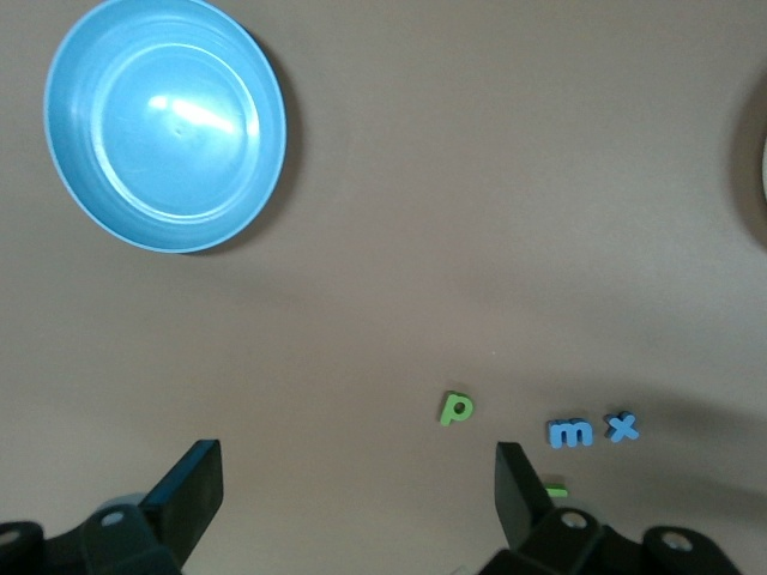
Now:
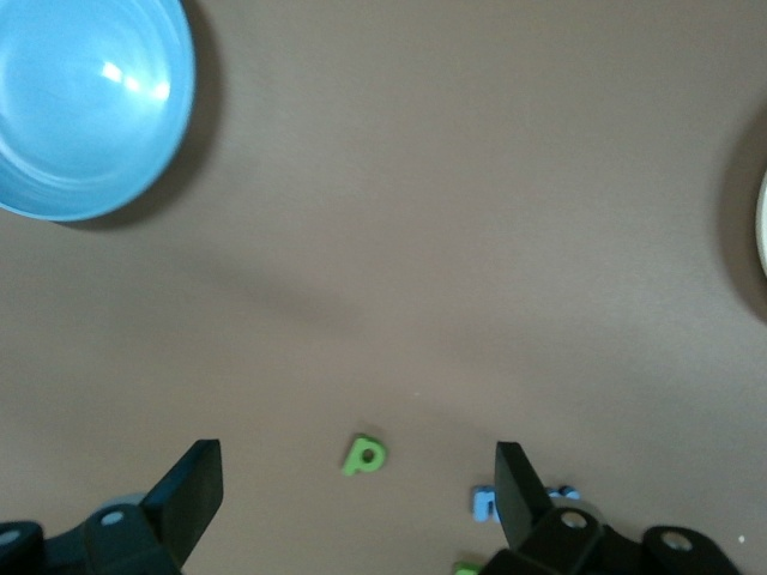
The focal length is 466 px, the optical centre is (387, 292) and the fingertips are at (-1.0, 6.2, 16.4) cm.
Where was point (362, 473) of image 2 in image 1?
[456, 422]
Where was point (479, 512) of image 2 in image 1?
[555, 441]
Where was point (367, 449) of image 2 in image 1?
[458, 403]
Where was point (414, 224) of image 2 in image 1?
[474, 214]
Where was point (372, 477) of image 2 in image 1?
[464, 424]
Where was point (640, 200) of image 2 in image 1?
[663, 170]
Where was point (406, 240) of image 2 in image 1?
[470, 228]
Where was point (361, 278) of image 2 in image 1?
[435, 264]
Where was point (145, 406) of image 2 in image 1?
[267, 392]
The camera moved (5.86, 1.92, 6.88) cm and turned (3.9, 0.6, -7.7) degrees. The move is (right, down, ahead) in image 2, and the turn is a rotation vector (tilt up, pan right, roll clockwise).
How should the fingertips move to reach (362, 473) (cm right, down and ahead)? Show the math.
In image 1: (456, 422)
Lens distortion: small
Without the rotation = (456, 422) rotated by (-3.9, -0.6, 7.7) degrees = (432, 465)
Disparity in x = 432 - 362 = 70 px
Pixels from centre = 432 - 387 = 45 px
Depth = (focal length * move right - pixels from centre * move ahead) / disparity = (466 * 5.86 - 45 * 6.88) / 70 = (2730.76 - 309.6) / 70 = 2421.16 / 70 = 34.6 cm
Right of the camera = (x - centre x) * depth / focal length = (362 - 387) * 34.6 / 466 = -1.9 cm
Down from the camera = (y - centre y) * depth / focal length = (473 - 292) * 34.6 / 466 = 13.4 cm
From the fingertips = (right, down, depth) - fingertips = (-1.9, 13.4, 34.6) - (-1.0, 6.2, 16.4) = (-0.9, 7.2, 18.2) cm
Between the fingers? no
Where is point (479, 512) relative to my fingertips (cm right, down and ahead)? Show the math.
In image 1: (555, 441)
Lens distortion: small
Without the rotation = (555, 441) rotated by (-3.9, -0.6, 7.7) degrees = (530, 498)
Disparity in x = 530 - 479 = 51 px
Pixels from centre = 530 - 387 = 143 px
Depth = (focal length * move right - pixels from centre * move ahead) / disparity = (466 * 5.86 - 143 * 6.88) / 51 = (2730.76 - 983.84) / 51 = 1746.92 / 51 = 34.3 cm
Right of the camera ≈ 6.9 cm
Down from the camera ≈ 16.3 cm
From the fingertips = (right, down, depth) - fingertips = (6.9, 16.3, 34.3) - (-1.0, 6.2, 16.4) = (7.9, 10.1, 17.9) cm
Between the fingers? no
